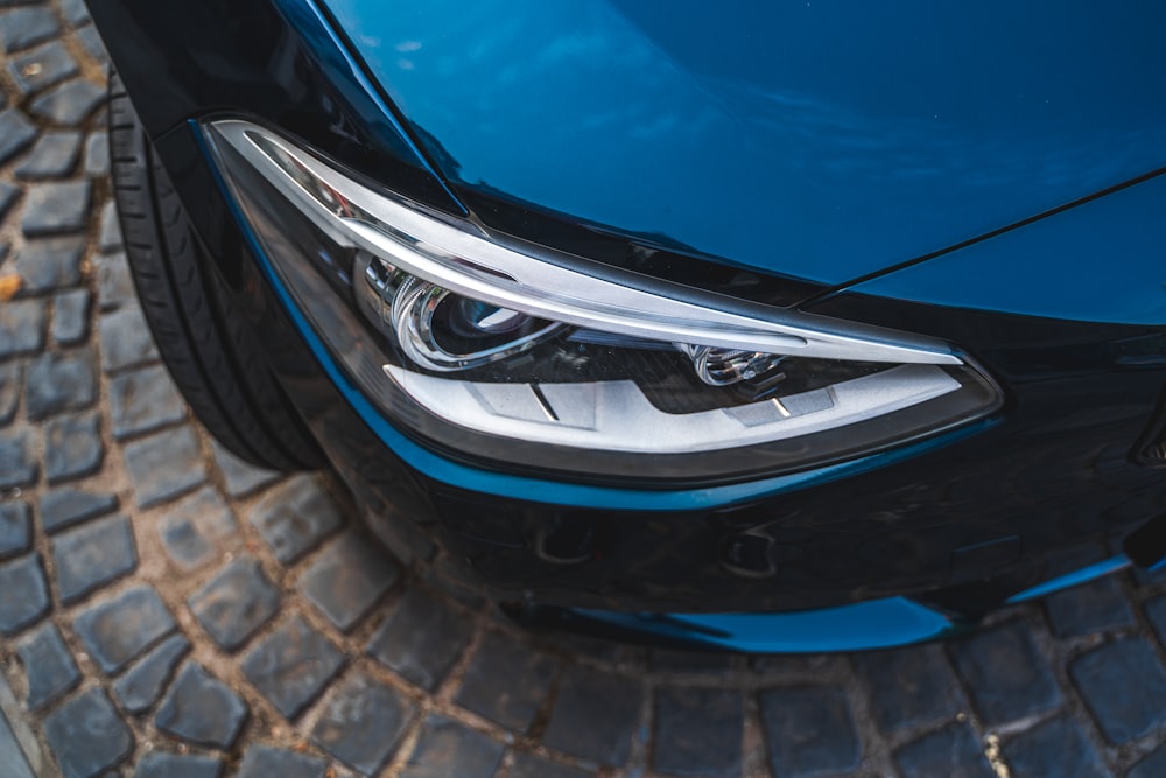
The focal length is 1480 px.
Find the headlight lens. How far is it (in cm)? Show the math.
Pixel: (574, 342)
Edge pixels: (247, 225), (988, 412)
Size in pixels = sqrt((988 - 247)**2 + (412 - 225)**2) = 764 px
Physical size ~ 55.2 cm
Depth = focal length * physical size / size in pixels = 1480 * 55.2 / 764 = 106.9 cm
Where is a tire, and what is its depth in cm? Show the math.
Pixel: (196, 312)
Edge pixels: (112, 77), (276, 469)
Size in pixels = sqrt((276 - 112)**2 + (469 - 77)**2) = 425 px
Physical size ~ 38.4 cm
Depth = focal length * physical size / size in pixels = 1480 * 38.4 / 425 = 133.7 cm
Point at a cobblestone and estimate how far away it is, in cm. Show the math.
Pixel: (1005, 673)
Edge pixels: (967, 638), (1045, 709)
Size in pixels = sqrt((1045 - 967)**2 + (709 - 638)**2) = 105 px
Physical size ~ 10.1 cm
Depth = focal length * physical size / size in pixels = 1480 * 10.1 / 105 = 142.4 cm
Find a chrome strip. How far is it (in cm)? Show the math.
Pixel: (541, 272)
Edge pixels: (209, 126), (955, 359)
Size in pixels = sqrt((955 - 209)**2 + (359 - 126)**2) = 782 px
Physical size ~ 55.3 cm
Depth = focal length * physical size / size in pixels = 1480 * 55.3 / 782 = 104.7 cm
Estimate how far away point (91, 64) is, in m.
1.72
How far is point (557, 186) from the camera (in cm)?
104.0
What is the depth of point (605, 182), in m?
1.04
